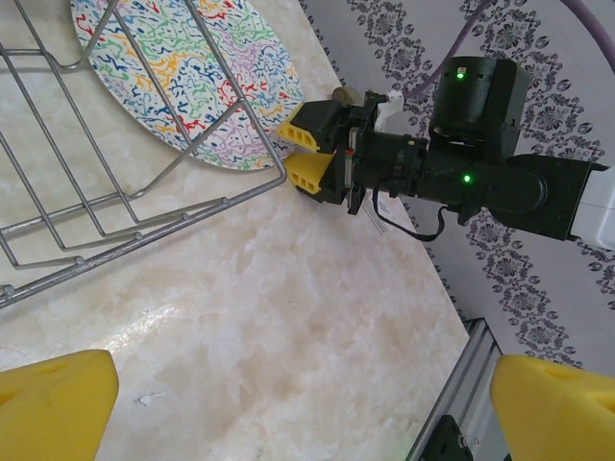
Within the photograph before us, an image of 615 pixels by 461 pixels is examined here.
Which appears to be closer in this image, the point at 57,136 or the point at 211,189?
the point at 57,136

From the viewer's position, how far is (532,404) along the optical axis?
7.9cm

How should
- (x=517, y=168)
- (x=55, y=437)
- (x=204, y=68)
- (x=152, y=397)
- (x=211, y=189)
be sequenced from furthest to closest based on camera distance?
(x=204, y=68) > (x=211, y=189) > (x=517, y=168) > (x=152, y=397) > (x=55, y=437)

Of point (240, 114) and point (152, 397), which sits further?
point (240, 114)

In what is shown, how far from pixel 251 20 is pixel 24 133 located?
12.08 inches

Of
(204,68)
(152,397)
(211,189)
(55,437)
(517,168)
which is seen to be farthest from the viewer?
(204,68)

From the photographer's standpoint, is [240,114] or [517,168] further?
[240,114]

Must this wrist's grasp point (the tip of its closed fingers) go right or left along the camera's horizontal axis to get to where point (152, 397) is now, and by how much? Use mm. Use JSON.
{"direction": "left", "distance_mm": 102}

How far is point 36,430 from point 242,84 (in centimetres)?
40.1

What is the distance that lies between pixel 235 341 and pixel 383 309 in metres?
0.211

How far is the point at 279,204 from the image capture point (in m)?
0.396

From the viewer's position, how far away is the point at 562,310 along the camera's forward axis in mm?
547

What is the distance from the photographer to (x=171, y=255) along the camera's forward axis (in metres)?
0.298

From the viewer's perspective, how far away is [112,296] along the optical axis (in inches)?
10.22

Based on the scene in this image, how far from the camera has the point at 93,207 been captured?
0.887 feet

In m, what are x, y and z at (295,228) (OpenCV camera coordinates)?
(-0.006, -0.006, 0.401)

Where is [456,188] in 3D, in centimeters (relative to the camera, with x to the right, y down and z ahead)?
(13.1, -3.8, 31.6)

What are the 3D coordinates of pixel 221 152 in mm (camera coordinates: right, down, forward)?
(-76, -78, 361)

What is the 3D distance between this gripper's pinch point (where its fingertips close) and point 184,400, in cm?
21.1

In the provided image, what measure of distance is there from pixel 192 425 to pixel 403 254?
35.6 cm

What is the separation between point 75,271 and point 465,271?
59.4 cm

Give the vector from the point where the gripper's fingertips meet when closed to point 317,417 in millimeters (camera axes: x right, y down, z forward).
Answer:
(14, 132, 246)

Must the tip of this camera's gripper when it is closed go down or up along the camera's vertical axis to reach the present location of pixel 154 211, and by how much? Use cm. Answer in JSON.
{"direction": "up", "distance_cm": 5.2}

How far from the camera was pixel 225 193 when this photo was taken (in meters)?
0.354

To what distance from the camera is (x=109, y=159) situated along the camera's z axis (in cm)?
29.0

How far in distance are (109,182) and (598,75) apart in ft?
1.773

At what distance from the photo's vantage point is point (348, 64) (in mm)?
625
